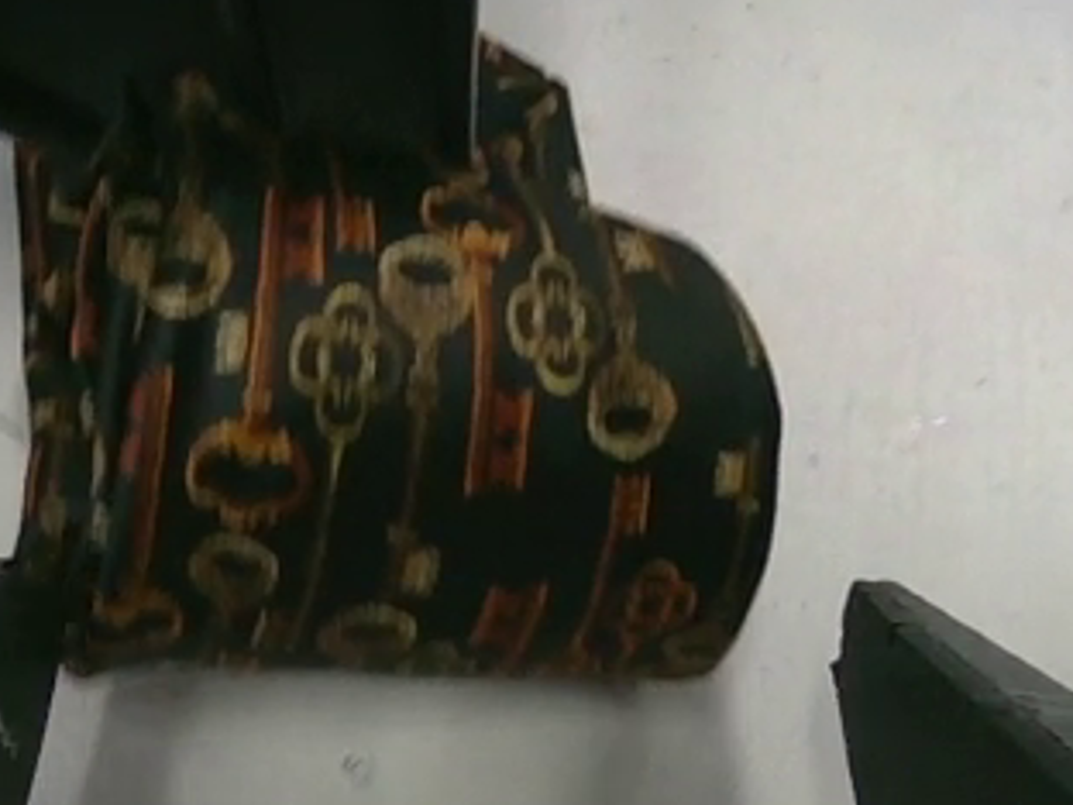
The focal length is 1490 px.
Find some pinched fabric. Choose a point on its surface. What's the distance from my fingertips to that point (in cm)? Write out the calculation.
Where the fingertips would meet: at (439, 605), depth: about 14.9 cm
Pinched fabric: at (410, 407), depth: about 14.5 cm
Forward = object depth - fingertip depth = 14.5 - 14.9 = -0.4 cm
Right of the fingertips: about -0.3 cm
Down from the fingertips: about -2.0 cm
Total distance = sqrt(forward^2 + right^2 + down^2) = sqrt((-0.4)^2 + (-0.3)^2 + (-2.0)^2) = 2.1 cm
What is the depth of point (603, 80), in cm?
22.7
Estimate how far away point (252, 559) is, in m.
0.147
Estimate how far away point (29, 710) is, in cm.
14.3
